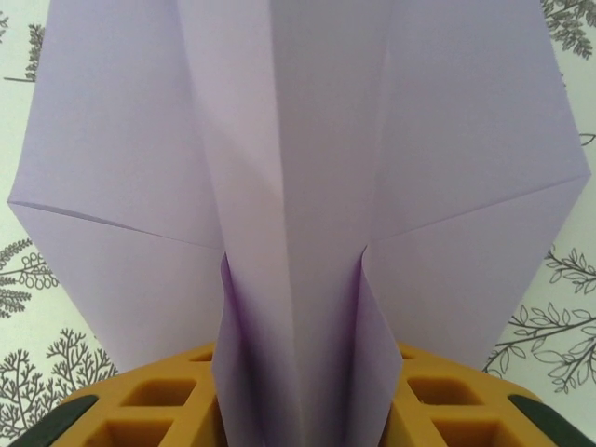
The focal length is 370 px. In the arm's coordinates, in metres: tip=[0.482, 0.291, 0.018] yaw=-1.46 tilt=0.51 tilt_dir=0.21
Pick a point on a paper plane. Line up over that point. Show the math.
Paper plane: pixel (307, 158)
Spot straight below the gripper: (301, 356)
Error right in the image ≈ 0.003 m
Error up in the image ≈ 0.047 m
Image right, in the arm's axes = (cos(yaw), sin(yaw)) = (cos(-1.46), sin(-1.46)) = (0.111, -0.994)
Image up, in the arm's axes = (-sin(yaw), cos(yaw)) = (0.994, 0.111)
Move = error right × image right + error up × image up = 0.003 × (0.111, -0.994) + 0.047 × (0.994, 0.111) = (0.047, 0.002) m
New position = tip + move = (0.482, 0.291) + (0.047, 0.002) = (0.529, 0.293) m
Distance to move = √(0.047² + 0.002²) = 0.047 m
Lined up before moving (within 0.02 m)? 0.047 ≥ 0.02, so no
